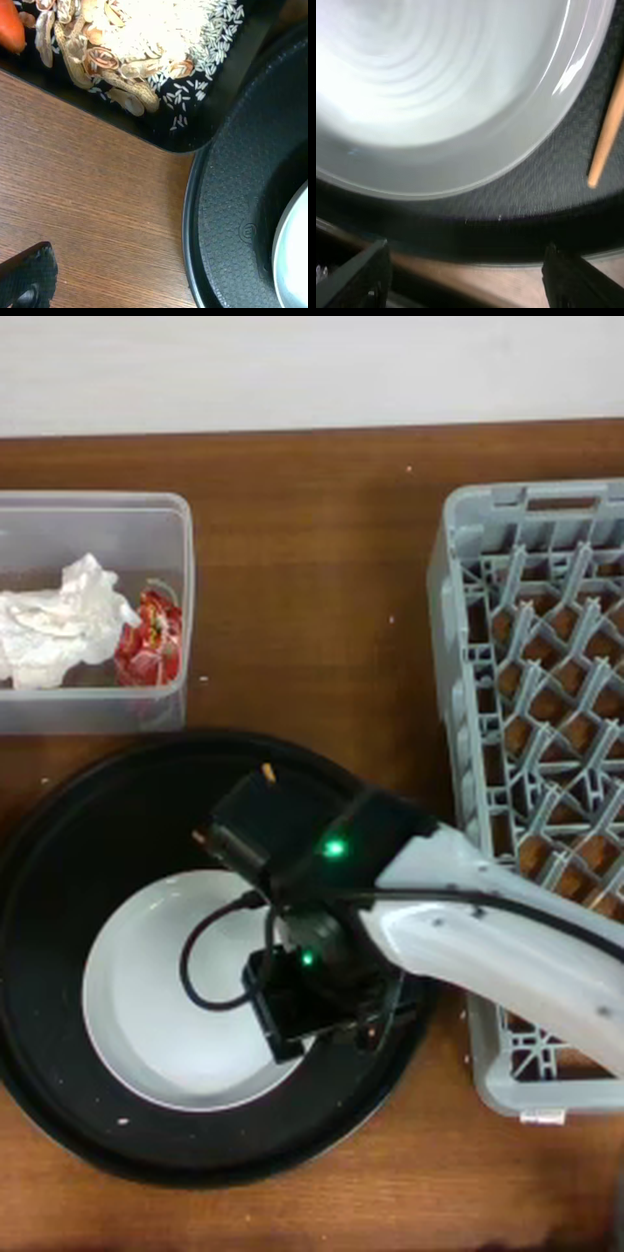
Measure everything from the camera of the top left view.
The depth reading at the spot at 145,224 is 230 millimeters.
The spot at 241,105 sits 214 millimeters from the camera.
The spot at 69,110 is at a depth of 210 millimeters.
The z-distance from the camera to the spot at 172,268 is 239 millimeters.
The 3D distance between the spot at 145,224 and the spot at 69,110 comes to 103 millimeters.
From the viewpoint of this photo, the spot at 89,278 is 235 millimeters away.
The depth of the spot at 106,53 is 192 millimeters.
